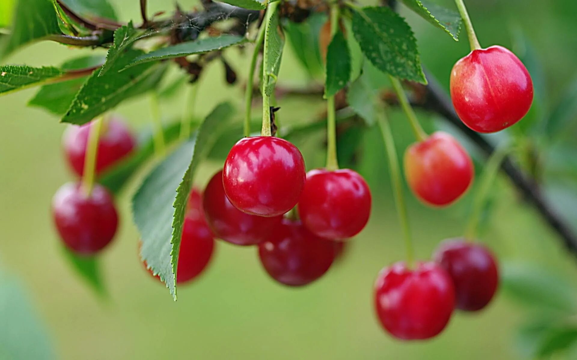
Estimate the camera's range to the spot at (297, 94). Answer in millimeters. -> Around 282 mm.
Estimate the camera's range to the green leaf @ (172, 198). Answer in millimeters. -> Around 202 mm.
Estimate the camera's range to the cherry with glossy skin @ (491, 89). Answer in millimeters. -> Around 168 mm.
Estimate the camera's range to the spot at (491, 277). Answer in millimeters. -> Around 248 mm.
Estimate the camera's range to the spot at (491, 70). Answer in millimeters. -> Around 169 mm.
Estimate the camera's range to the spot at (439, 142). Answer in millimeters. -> Around 221 mm.
